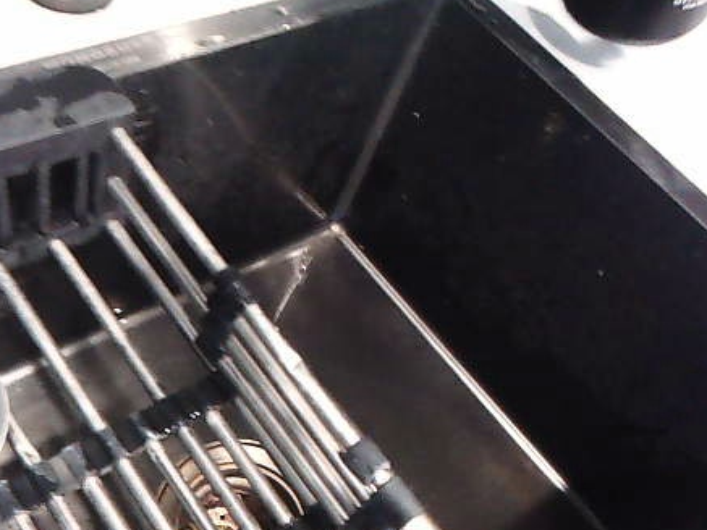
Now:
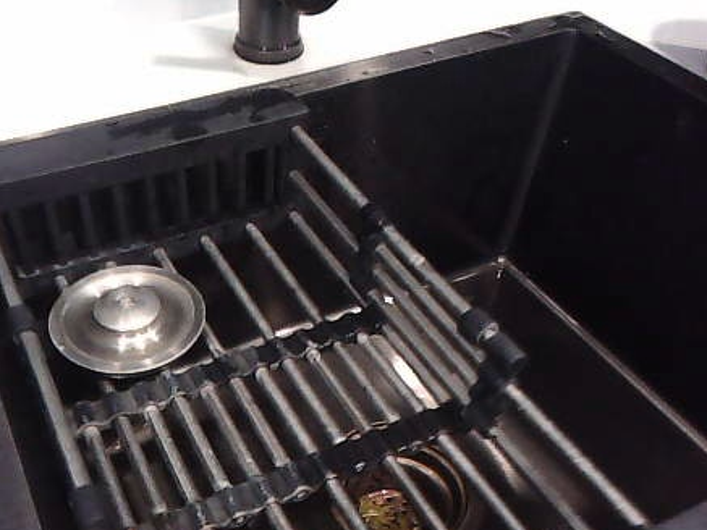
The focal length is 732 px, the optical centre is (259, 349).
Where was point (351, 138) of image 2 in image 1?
[183, 121]
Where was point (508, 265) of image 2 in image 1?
[342, 235]
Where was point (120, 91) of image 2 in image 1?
out of view
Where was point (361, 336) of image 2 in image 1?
[210, 415]
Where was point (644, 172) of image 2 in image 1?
[501, 170]
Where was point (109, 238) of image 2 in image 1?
out of view
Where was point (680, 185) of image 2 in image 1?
[537, 193]
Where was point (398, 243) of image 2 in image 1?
[265, 330]
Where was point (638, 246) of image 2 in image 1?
[484, 245]
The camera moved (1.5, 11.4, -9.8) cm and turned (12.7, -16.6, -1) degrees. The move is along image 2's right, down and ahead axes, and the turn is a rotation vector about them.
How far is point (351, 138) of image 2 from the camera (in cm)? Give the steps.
Match in image 1: (183, 121)
Lens distortion: small
Without the rotation = (183, 121) rotated by (-12.7, 16.6, 1) degrees = (399, 290)
Shift in y = 290 - 138 = 152 px
Pixels from centre = 290 - 349 = -59 px
Depth = (focal length * move down - pixels from centre * move ahead) / shift = (732 * 11.4 - (-59) * (-9.8)) / 152 = (8344.8 - 578.2) / 152 = 7766.6 / 152 = 51.1 cm
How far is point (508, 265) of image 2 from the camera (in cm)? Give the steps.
Match in image 1: (342, 235)
Lens distortion: small
Without the rotation = (342, 235) rotated by (-12.7, 16.6, 1) degrees = (570, 400)
Shift in y = 400 - 265 = 135 px
Pixels from centre = 400 - 349 = 51 px
Depth = (focal length * move down - pixels from centre * move ahead) / shift = (732 * 11.4 - 51 * (-9.8)) / 135 = (8344.8 - (-499.8)) / 135 = 8844.6 / 135 = 65.5 cm
